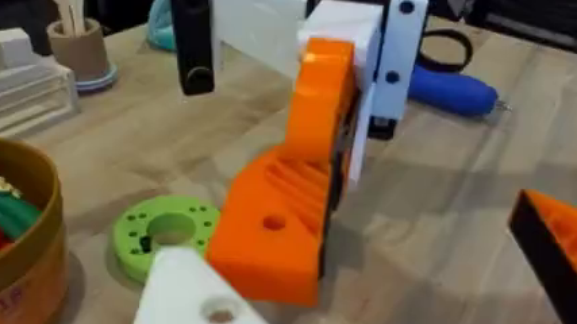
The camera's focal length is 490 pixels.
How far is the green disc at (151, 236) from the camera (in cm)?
38.6
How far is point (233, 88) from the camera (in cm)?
62.5
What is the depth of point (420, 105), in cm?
63.2
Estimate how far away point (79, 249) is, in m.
0.385
